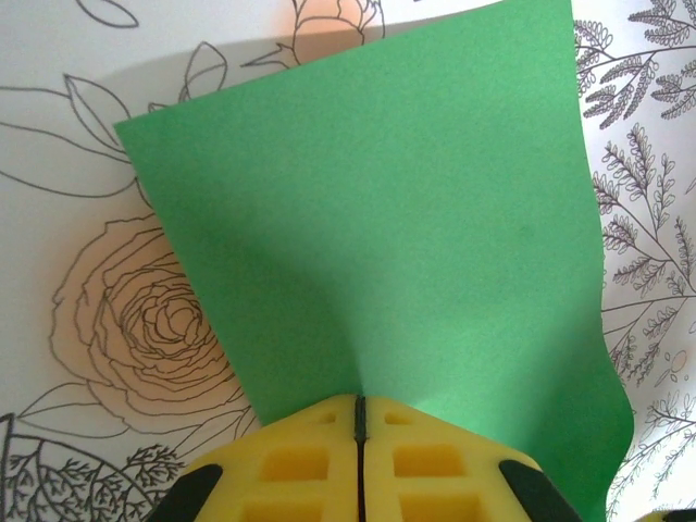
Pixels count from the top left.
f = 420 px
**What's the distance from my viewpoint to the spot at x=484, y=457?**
The depth is 65 mm.

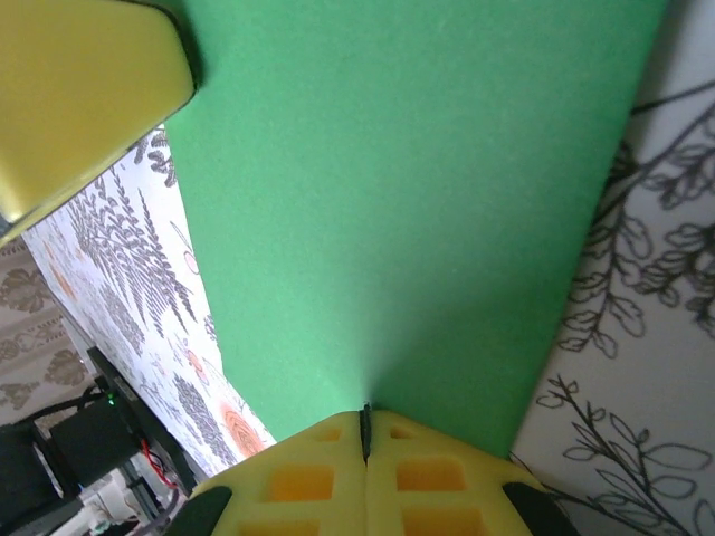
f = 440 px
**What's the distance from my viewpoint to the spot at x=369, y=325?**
The depth is 80 mm.

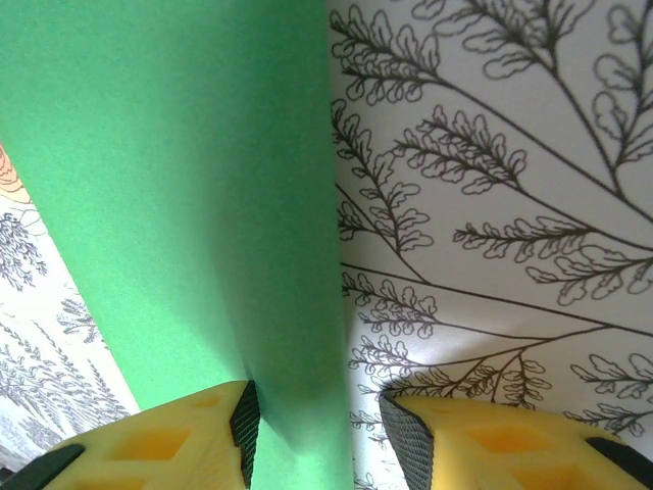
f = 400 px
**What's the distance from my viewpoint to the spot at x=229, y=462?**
The depth is 72 mm.

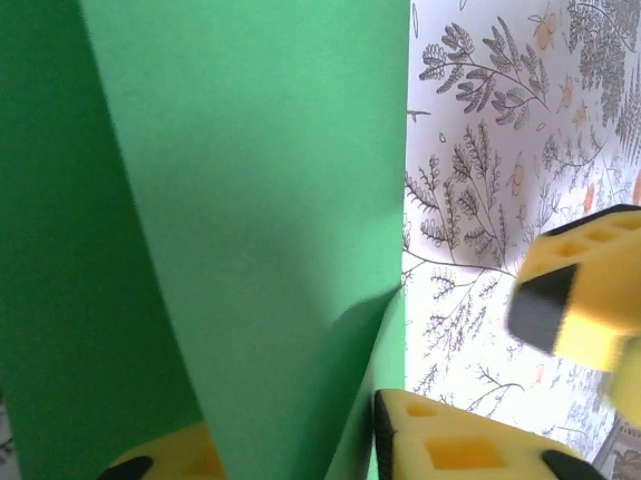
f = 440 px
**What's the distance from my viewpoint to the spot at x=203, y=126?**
The depth is 68 mm.

